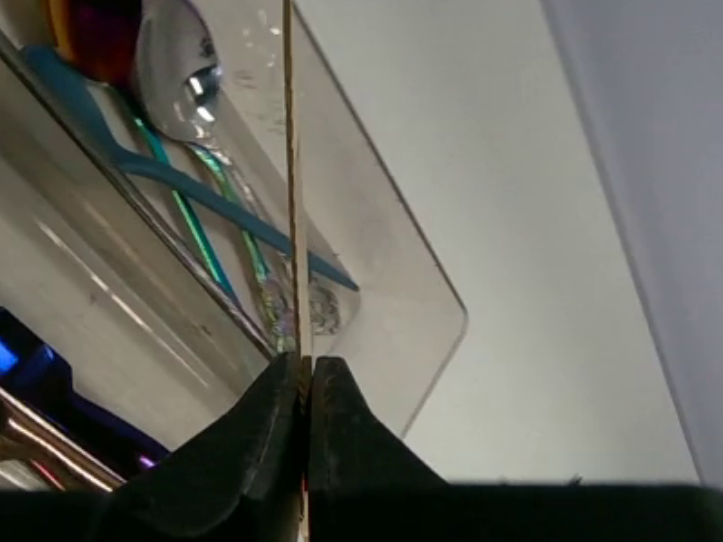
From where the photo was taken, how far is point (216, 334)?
0.899ft

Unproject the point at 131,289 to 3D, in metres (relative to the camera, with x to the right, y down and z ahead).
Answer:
(-0.081, 0.006, 0.245)

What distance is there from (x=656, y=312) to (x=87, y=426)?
1.802 ft

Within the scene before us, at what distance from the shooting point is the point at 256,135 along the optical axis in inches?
10.87

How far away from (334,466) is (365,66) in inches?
10.32

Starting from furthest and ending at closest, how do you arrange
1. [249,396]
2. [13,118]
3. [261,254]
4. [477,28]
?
[477,28] → [261,254] → [13,118] → [249,396]

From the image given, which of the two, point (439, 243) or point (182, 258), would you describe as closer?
point (182, 258)

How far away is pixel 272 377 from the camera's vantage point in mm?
125

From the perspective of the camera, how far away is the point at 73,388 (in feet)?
0.764

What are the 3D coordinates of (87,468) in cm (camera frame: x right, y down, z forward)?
(-9.4, 6.8, 23.8)

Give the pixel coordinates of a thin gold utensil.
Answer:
(292,169)

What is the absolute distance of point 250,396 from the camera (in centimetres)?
11.4

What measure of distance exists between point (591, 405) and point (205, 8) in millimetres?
434

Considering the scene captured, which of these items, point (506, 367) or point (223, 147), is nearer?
point (223, 147)

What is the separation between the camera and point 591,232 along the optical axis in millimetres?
515

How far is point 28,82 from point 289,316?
137mm

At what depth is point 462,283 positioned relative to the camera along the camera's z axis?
403 millimetres

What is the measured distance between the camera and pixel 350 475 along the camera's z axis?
83 millimetres
